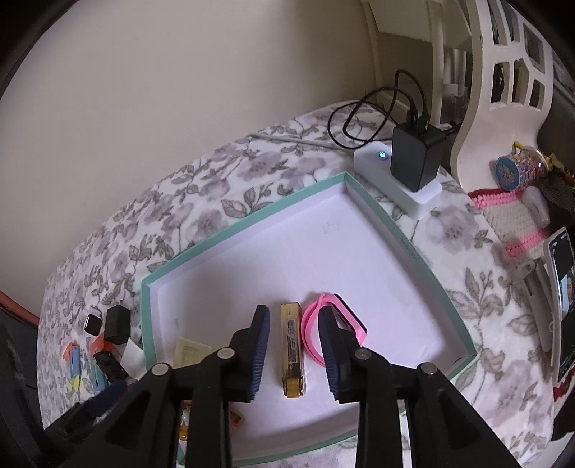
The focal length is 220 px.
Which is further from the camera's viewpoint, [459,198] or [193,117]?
[193,117]

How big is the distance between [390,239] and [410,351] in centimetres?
11.0

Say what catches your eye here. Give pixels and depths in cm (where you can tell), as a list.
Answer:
- teal tray (229, 230): 24.2 cm
- pink band (306, 332)

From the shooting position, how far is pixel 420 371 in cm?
6.3

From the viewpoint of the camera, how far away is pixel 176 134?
36.4 centimetres

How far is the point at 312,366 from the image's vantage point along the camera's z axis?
0.173m

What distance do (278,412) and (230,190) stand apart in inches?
11.63

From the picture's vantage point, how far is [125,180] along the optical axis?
38.9cm

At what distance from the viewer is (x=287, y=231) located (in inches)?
9.83

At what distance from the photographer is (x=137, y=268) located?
0.298m

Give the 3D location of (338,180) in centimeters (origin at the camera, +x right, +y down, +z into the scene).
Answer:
(5.4, -8.4, 24.2)

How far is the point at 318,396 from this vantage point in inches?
6.29

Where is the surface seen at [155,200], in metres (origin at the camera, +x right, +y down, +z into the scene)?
(-0.277, -0.108, 0.379)

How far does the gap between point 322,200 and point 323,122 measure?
20.4 cm

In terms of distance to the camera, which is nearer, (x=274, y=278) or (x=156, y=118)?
(x=274, y=278)

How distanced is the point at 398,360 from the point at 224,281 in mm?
196

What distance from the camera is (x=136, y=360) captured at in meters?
0.193

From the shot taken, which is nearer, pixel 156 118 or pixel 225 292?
pixel 225 292
